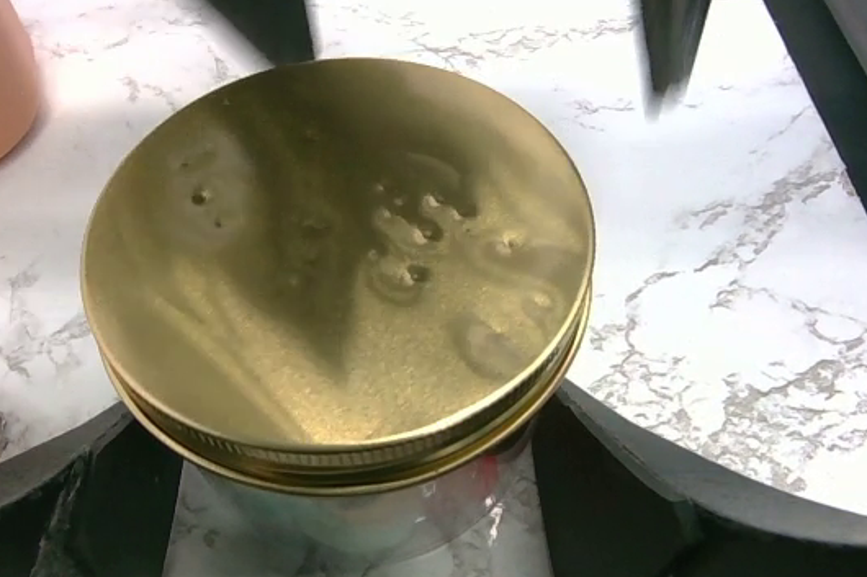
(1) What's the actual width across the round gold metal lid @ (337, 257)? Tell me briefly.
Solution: It measures about 3.1 inches.
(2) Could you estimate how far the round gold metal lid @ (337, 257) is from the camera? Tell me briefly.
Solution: Close to 3.8 inches.
